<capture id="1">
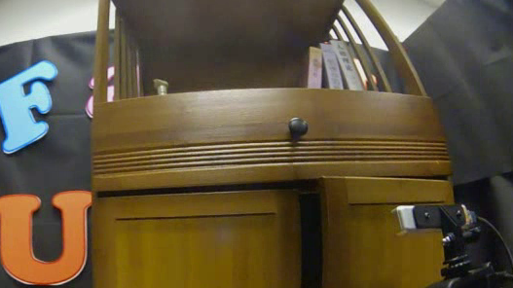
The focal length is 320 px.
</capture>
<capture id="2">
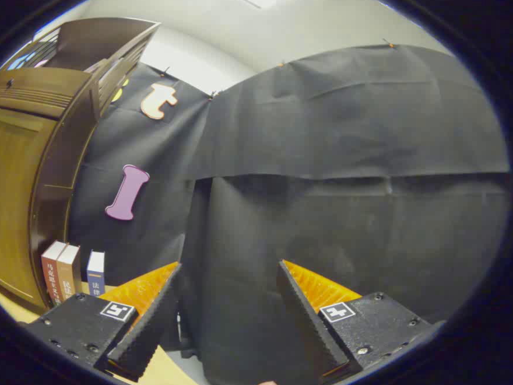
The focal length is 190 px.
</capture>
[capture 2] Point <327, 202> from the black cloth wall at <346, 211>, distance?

5.9 cm

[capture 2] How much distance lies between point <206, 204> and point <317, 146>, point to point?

58.5 cm

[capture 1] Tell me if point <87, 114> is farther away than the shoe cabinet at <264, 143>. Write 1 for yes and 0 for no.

1

